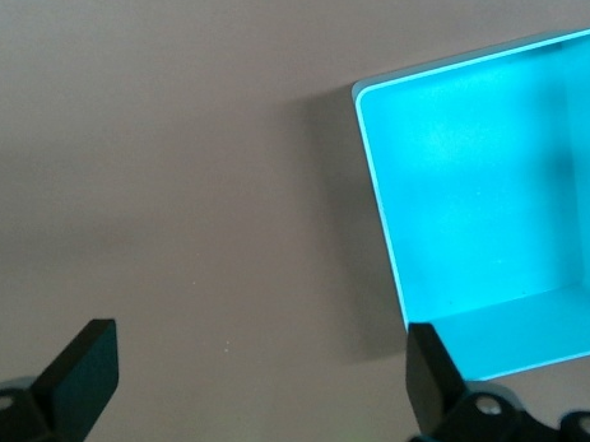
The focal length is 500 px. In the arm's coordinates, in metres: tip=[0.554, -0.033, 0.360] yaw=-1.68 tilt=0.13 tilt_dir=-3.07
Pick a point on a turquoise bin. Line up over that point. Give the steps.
Turquoise bin: pixel (505, 150)
Going straight down, the gripper lands at: (277, 126)
Offset right in the image ≈ 0.248 m
Offset up in the image ≈ -0.033 m
Image right, in the arm's axes = (cos(yaw), sin(yaw)) = (cos(-1.68), sin(-1.68)) = (-0.109, -0.994)
Image up, in the arm's axes = (-sin(yaw), cos(yaw)) = (0.994, -0.109)
Move = offset right × image right + offset up × image up = 0.248 × (-0.109, -0.994) + (-0.033) × (0.994, -0.109) = (-0.060, -0.243) m
Target = tip + move = (0.554, -0.033) + (-0.060, -0.243) = (0.494, -0.276) m
Distance to move = √((-0.060)² + (-0.243)²) = 0.250 m
Lined up before moving (within 0.02 m)? 0.250 ≥ 0.02, so no
